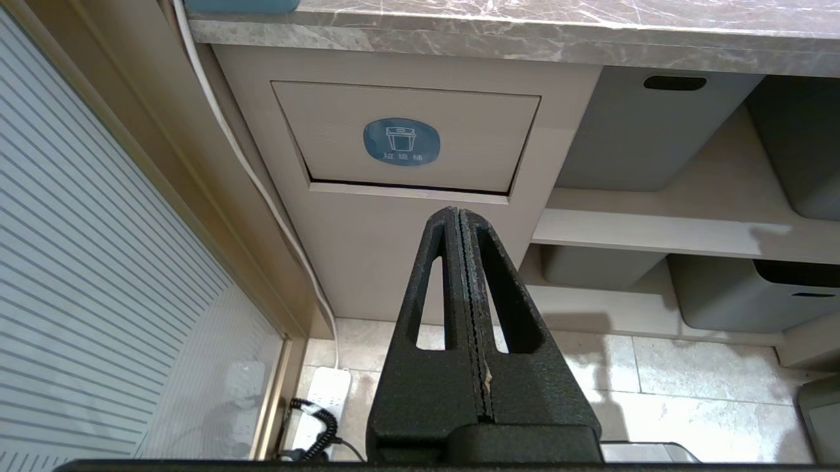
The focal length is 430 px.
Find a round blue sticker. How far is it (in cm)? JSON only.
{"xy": [401, 139], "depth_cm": 56.0}
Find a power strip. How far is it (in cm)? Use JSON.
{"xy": [331, 379], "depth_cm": 104.6}
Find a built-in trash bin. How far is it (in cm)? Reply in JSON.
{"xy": [748, 295], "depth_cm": 88.1}
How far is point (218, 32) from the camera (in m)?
0.390
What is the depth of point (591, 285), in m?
1.128
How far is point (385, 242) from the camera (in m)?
0.785
